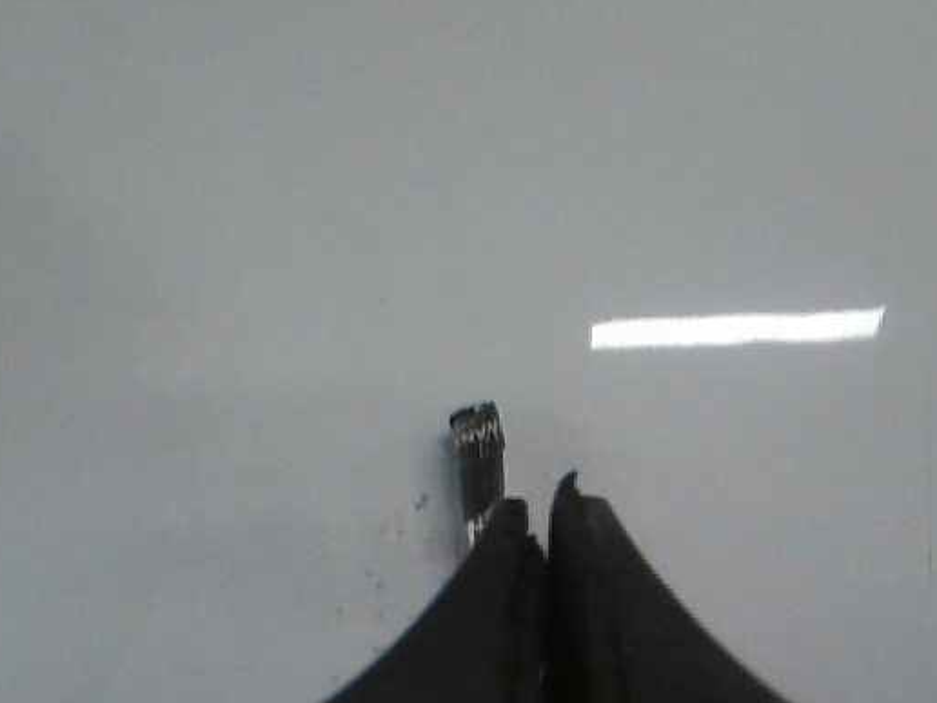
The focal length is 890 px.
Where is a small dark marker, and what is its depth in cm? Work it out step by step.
Location: (478, 465)
Edge pixels: (458, 477), (503, 470)
Size in the image = √((503 - 458)² + (477 - 470)²) = 46 px
Physical size ≈ 1.8 cm
Depth = focal length · physical size / size in the image = 890 · 1.8 / 46 = 34.8 cm
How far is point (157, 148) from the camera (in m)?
0.388
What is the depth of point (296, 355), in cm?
38.8
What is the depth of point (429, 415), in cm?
38.8
